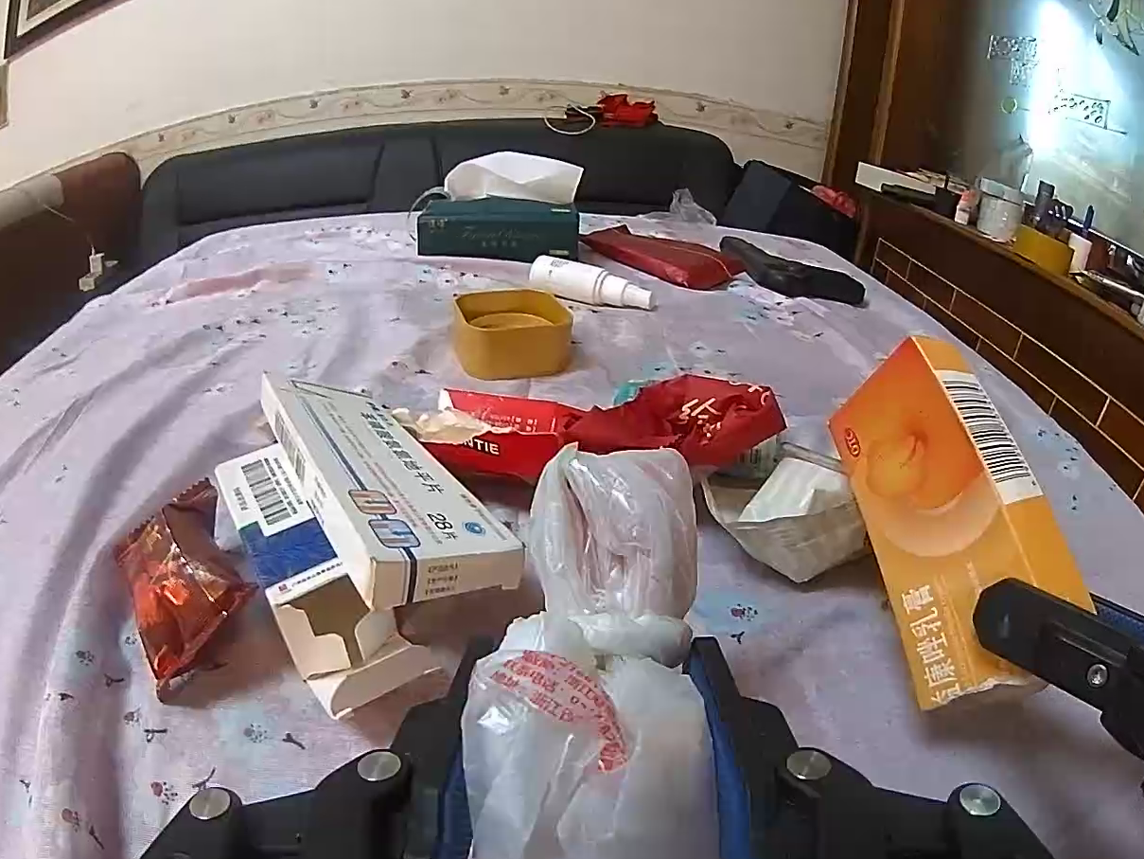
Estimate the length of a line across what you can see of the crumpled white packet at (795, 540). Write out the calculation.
True size ≈ 4.1 cm
Edge pixels: (768, 475), (812, 579)
Size in the image = √((812 - 768)² + (579 - 475)²) = 113 px
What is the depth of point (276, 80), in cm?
123.6
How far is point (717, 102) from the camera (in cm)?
146.1
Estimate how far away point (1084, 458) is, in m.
0.31
